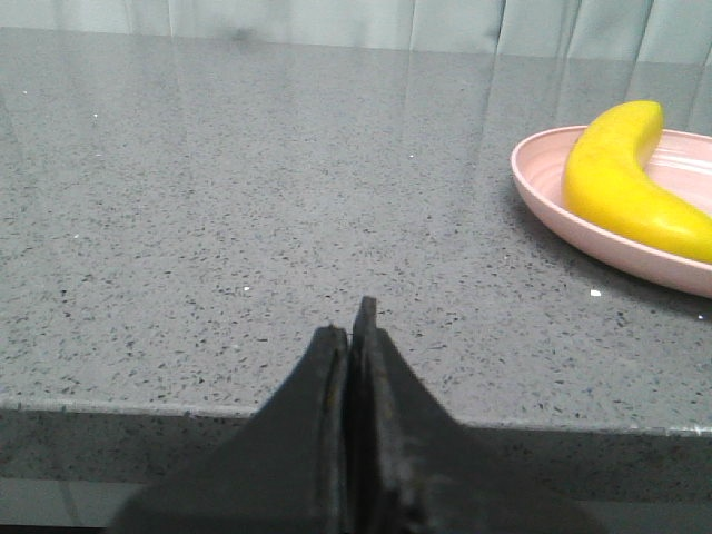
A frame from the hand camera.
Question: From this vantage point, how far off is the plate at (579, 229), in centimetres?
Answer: Estimated at 26 centimetres.

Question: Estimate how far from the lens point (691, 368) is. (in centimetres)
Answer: Maybe 21 centimetres.

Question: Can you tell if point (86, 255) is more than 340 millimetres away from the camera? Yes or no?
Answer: No.

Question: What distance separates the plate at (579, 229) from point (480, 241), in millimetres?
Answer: Estimated: 51 millimetres.

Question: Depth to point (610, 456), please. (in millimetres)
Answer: I'd say 187 millimetres.

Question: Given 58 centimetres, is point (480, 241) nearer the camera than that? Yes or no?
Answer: Yes.

